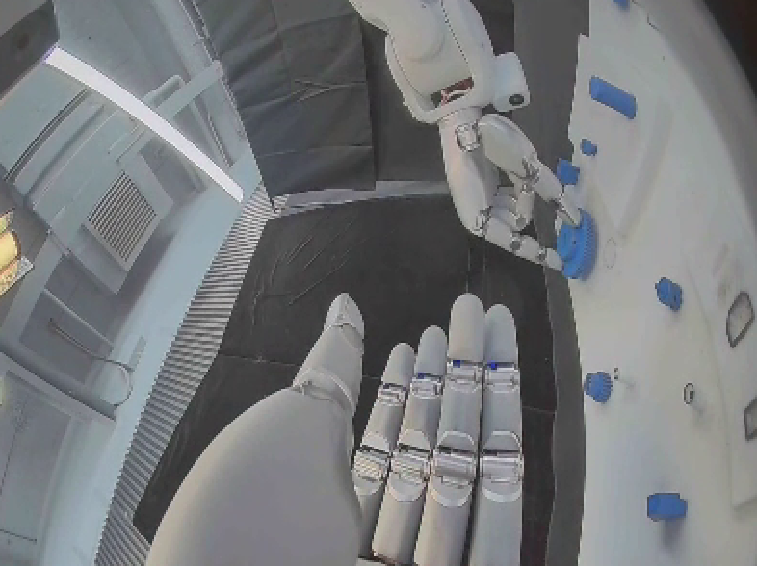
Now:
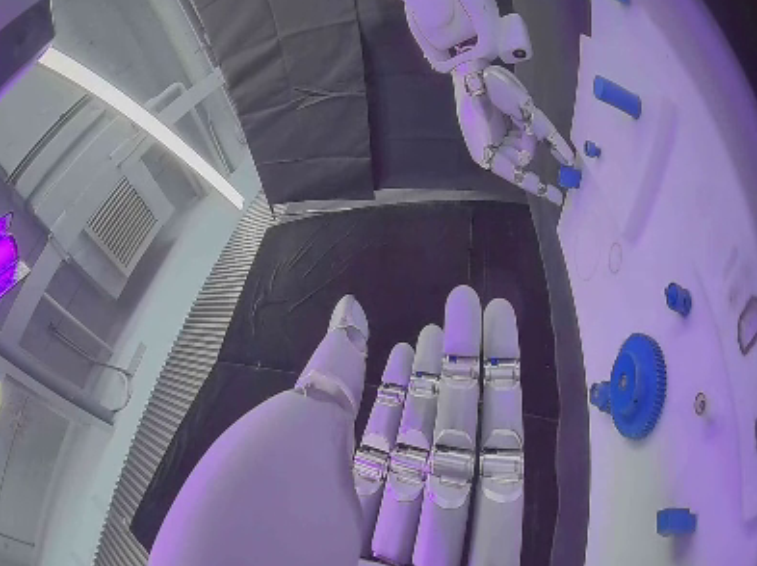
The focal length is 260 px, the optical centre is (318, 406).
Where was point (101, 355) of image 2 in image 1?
[101, 349]
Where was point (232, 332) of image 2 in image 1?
[232, 325]
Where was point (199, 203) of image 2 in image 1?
[198, 196]
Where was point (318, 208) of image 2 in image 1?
[319, 200]
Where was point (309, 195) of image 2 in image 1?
[309, 186]
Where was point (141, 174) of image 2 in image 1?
[140, 168]
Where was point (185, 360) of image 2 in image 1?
[186, 354]
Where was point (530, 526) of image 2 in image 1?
[528, 518]
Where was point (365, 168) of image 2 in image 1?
[366, 156]
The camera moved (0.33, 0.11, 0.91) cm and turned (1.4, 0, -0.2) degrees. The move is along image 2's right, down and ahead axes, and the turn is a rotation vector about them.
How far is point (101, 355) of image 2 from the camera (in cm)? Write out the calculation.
In image 1: (101, 349)
Lens distortion: too large to triangulate
Depth by eye: about 175.8 cm
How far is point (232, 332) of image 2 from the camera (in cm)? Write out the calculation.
In image 1: (232, 325)
Lens distortion: too large to triangulate
Depth by eye: about 116.9 cm
